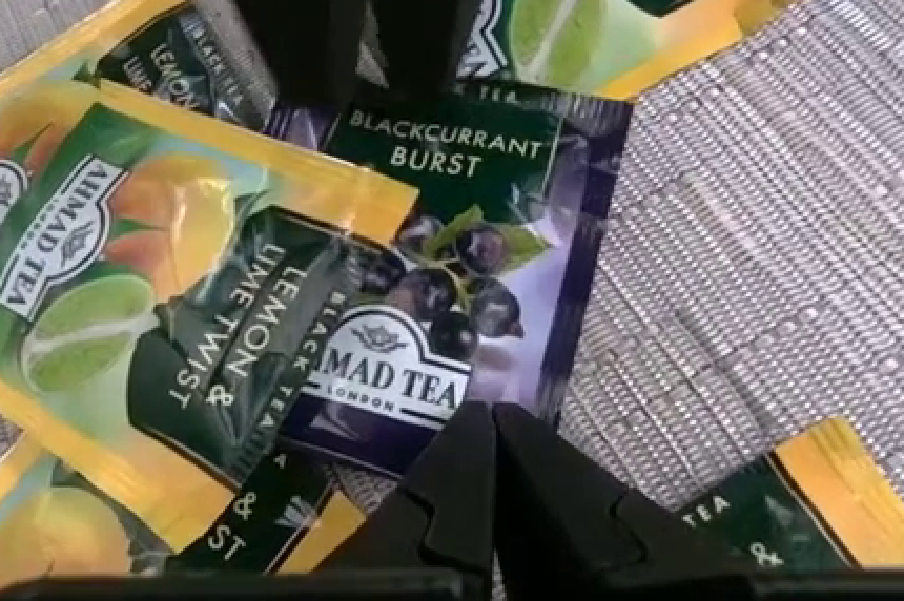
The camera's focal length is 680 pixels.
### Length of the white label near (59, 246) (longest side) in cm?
From one end to the other, the white label near (59, 246) is roughly 3.2 cm.

